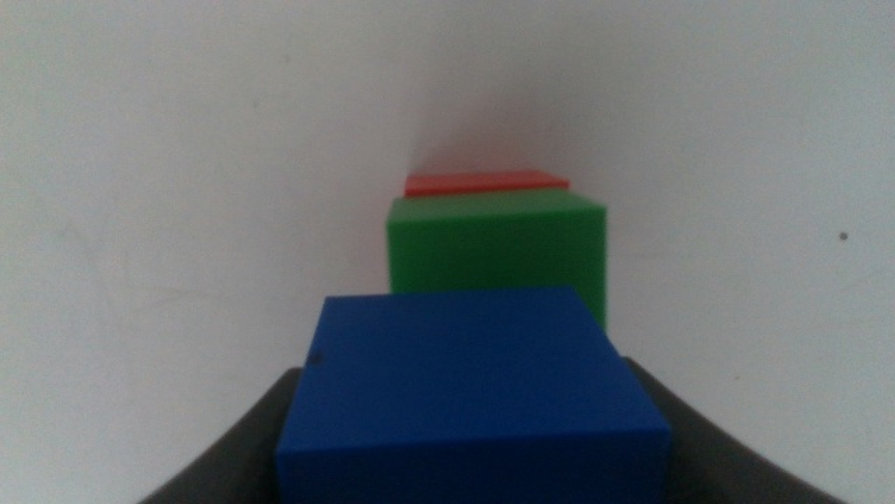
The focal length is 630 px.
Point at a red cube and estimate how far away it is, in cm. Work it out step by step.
Location: (485, 182)
Opposite edges: (404, 186), (563, 178)
Apparent size = √((563 − 404)² + (186 − 178)²) = 159 px
Real size ≈ 6.0 cm
Depth = focal length × real size ÷ apparent size = 630 × 6.0 ÷ 159 = 23.8 cm
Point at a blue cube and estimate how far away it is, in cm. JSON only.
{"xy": [470, 399], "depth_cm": 10.6}
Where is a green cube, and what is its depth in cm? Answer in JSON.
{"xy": [495, 261], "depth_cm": 17.5}
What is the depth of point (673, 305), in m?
0.252
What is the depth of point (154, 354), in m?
0.234
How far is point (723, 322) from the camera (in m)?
0.255
